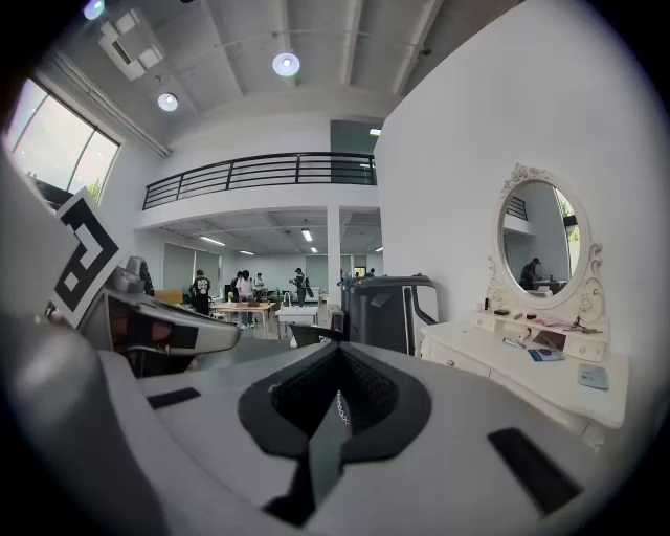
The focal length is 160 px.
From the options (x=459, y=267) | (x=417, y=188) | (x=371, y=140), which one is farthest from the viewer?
(x=371, y=140)

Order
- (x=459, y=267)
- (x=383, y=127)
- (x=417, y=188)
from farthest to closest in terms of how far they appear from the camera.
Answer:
(x=383, y=127) → (x=417, y=188) → (x=459, y=267)

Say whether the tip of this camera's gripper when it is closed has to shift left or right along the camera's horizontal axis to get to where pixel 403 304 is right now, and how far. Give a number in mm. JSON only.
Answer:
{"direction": "right", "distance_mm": 450}

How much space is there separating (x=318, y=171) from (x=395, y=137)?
1.566 meters

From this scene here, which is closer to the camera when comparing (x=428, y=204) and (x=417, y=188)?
(x=428, y=204)

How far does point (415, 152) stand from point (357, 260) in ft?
13.493

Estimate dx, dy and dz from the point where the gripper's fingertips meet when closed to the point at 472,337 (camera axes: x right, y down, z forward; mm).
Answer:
(666, 289, 502)

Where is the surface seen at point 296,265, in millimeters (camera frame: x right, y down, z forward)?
(-1473, -102, 5415)

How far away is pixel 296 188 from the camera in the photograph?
264.9cm

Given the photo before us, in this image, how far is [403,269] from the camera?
6.408ft

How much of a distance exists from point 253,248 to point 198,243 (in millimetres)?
2354

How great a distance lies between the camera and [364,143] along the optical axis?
11.760ft

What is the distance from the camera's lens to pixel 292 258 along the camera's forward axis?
542.0 cm

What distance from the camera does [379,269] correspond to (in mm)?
5419

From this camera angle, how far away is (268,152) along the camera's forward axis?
281.6 centimetres

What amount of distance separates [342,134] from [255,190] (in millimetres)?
2876

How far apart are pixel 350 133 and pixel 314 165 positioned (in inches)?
75.82

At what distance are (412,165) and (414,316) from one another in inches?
64.03

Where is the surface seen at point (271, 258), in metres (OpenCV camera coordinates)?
(-2.394, -0.365, 5.372)

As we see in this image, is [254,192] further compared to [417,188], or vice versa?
[254,192]

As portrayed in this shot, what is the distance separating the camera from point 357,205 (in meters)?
2.712

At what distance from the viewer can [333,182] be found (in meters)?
2.775

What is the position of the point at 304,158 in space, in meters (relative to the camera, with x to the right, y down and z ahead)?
(-0.712, -2.239, 2.817)

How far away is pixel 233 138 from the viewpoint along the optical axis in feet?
9.068

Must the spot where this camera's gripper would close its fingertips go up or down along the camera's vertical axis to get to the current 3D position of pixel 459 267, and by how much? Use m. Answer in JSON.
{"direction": "up", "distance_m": 0.059}

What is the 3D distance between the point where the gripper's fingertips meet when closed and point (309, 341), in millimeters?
1389

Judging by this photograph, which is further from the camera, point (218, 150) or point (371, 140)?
point (371, 140)
